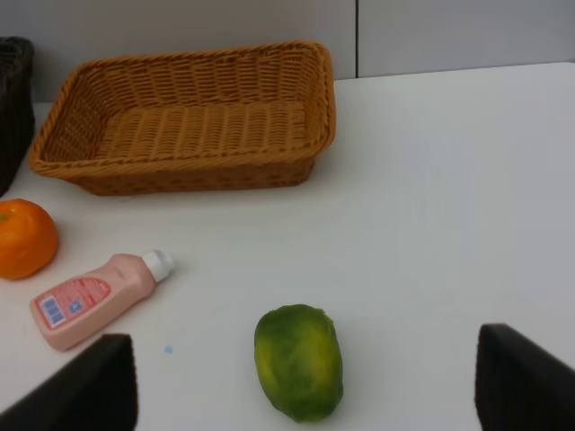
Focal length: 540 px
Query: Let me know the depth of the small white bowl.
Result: I don't see any small white bowl in this image.
Query: Locate the green fruit with one point.
Result: (298,362)
